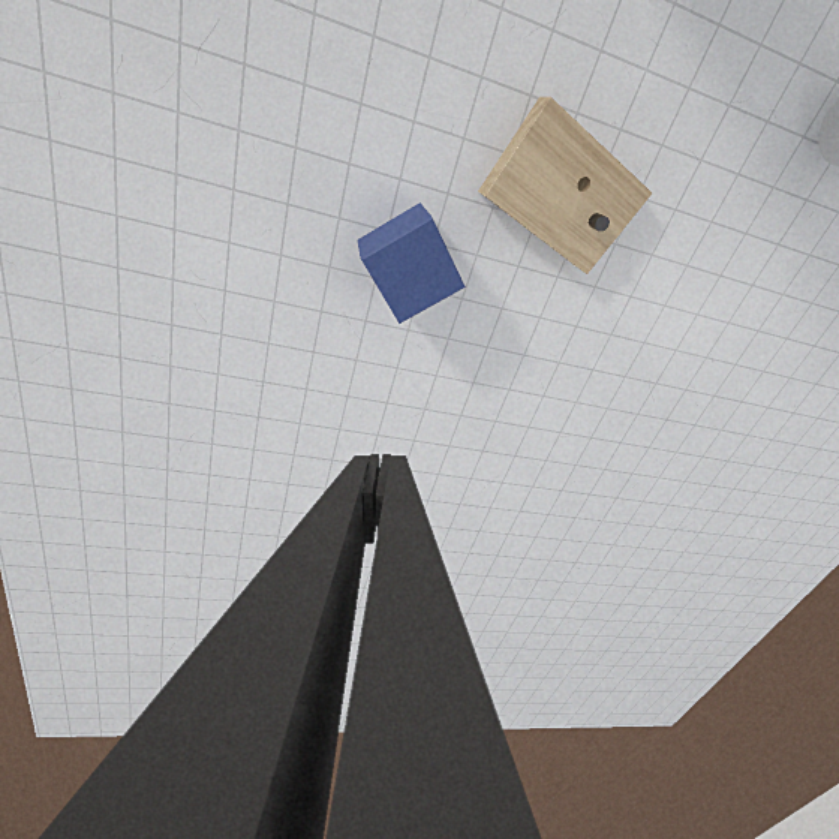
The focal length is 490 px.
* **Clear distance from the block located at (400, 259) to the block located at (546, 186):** 0.04 m
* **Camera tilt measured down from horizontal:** 56 deg
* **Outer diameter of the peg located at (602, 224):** 0.01 m
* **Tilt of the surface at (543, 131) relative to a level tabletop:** 0 deg
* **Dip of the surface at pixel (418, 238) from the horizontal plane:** 1 deg
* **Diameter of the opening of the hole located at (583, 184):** 0.01 m
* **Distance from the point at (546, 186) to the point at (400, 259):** 0.12 m
